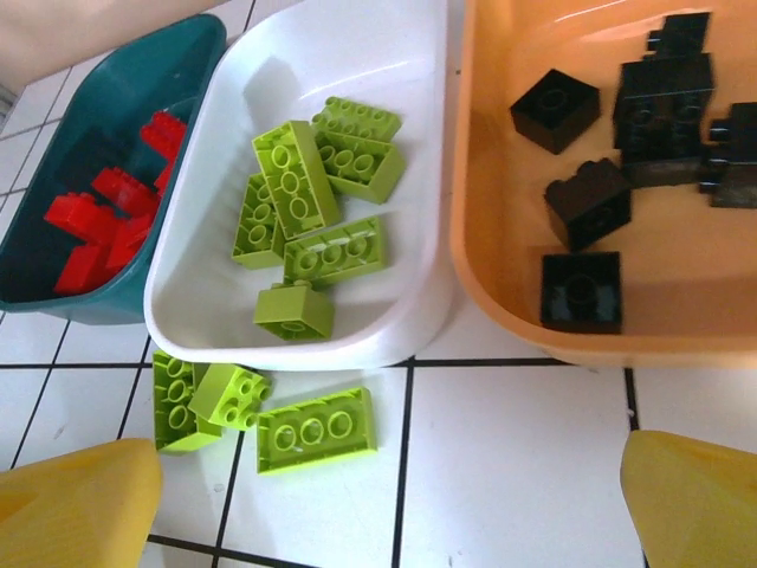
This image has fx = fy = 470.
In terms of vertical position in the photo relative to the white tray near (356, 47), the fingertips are further down.
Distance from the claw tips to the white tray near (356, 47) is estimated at 30.8 cm.
